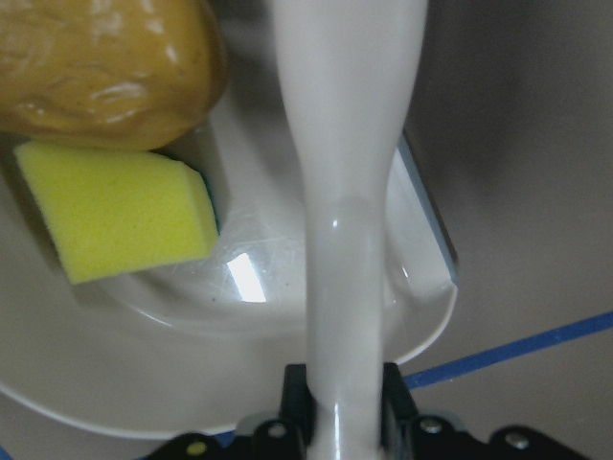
Where along the depth axis is the wedge at x=124, y=215, counting from the camera? ~15.4 centimetres.
The spot at pixel x=363, y=137 and the spot at pixel x=73, y=173: which one is nearer to the camera? The spot at pixel x=363, y=137.
How far back from the lens is the spot at pixel x=189, y=323? ~21.7 centimetres.
hey which is further back, the brush handle at x=345, y=191 or the spot at pixel x=117, y=414 The spot at pixel x=117, y=414.
closer to camera: the spot at pixel x=178, y=197 or the spot at pixel x=191, y=58? The spot at pixel x=191, y=58.
